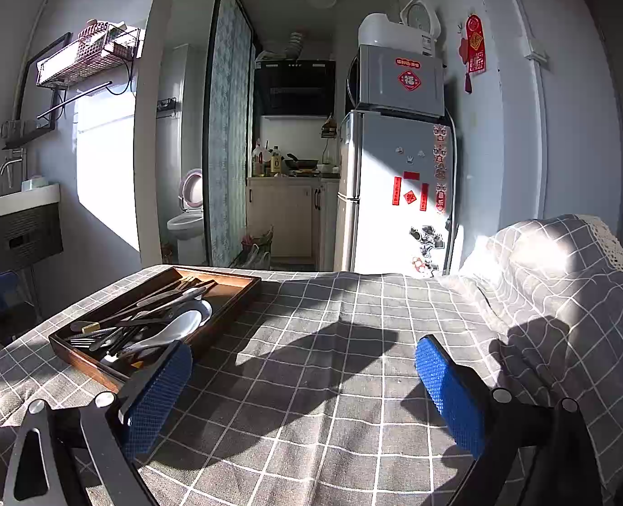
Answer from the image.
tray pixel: column 90, row 361
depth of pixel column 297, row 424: 195 millimetres
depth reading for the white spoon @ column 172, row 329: 281 millimetres
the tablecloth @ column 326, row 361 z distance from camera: 278 millimetres
